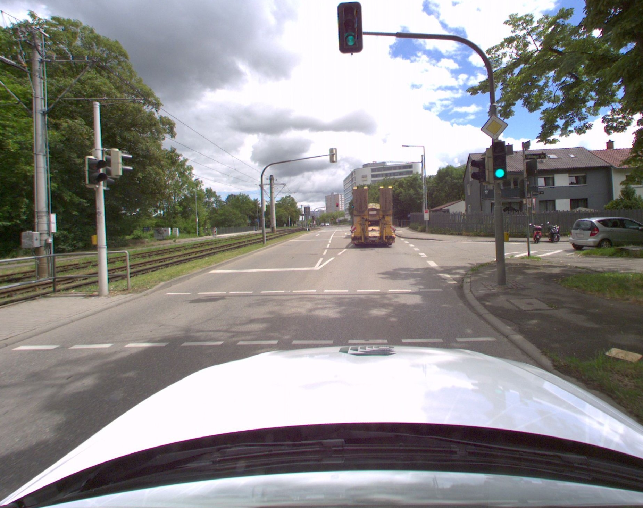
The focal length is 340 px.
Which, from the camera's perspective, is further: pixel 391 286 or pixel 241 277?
pixel 241 277

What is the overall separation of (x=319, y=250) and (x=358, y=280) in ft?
32.9

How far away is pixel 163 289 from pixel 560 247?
18.0 metres

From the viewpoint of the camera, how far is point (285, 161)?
22810 mm

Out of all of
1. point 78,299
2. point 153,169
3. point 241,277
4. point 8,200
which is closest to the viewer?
point 78,299

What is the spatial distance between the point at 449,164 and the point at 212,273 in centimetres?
4810

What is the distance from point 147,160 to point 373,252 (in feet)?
76.1

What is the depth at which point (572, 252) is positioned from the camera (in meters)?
14.1

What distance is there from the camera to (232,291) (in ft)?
25.9

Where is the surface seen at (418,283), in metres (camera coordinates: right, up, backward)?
(2.40, -0.70, -8.09)

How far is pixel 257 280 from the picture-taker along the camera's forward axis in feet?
30.2

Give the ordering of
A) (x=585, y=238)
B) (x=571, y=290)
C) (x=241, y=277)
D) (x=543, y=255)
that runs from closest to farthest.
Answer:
1. (x=571, y=290)
2. (x=241, y=277)
3. (x=543, y=255)
4. (x=585, y=238)

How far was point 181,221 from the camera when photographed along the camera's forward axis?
52012mm

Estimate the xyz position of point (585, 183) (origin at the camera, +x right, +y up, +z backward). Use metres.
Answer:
(27.93, 7.27, -31.91)

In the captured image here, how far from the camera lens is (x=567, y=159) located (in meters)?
33.1

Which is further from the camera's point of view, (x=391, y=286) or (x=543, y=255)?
(x=543, y=255)

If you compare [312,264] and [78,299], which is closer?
[78,299]

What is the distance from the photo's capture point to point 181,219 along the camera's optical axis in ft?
171

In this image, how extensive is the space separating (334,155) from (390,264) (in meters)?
13.4

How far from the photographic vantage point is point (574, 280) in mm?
6465

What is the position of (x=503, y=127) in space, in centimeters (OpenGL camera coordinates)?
(393, 268, -659)

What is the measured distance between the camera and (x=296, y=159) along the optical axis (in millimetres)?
22657

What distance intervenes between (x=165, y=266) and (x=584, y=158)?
4041cm
